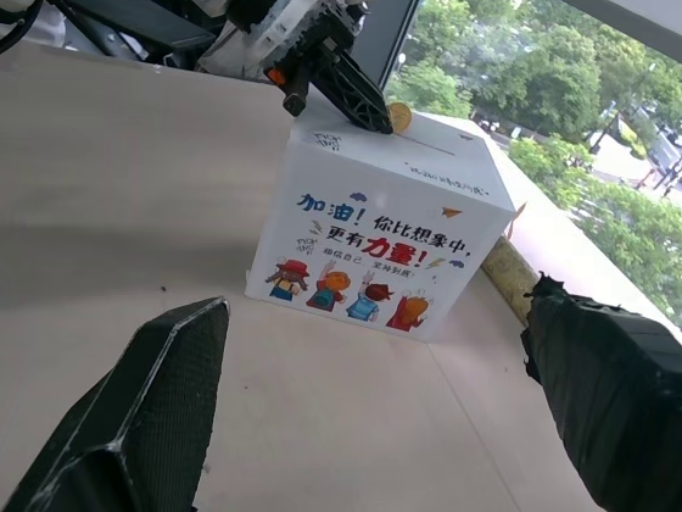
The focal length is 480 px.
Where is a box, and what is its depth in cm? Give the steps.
Location: (383, 224)
Edge pixels: (278, 189), (488, 251)
Size in the image = √((488 - 278)² + (251 - 189)²) = 219 px
True size ≈ 15.7 cm
Distance from the camera = focal length · true size / size in the image = 480 · 15.7 / 219 = 34.4 cm
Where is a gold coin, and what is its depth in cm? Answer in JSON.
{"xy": [400, 112], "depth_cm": 37.2}
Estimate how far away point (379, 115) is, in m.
0.347
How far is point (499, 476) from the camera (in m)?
0.349
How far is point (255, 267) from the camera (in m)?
0.377
